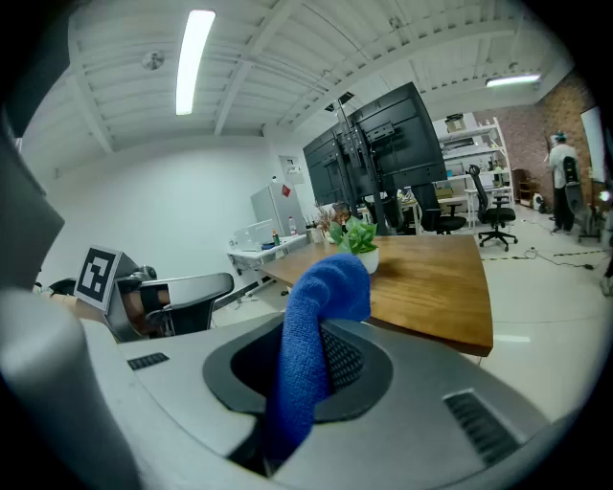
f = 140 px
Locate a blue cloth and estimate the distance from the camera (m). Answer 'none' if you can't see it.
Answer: (311, 330), 0.08 metres
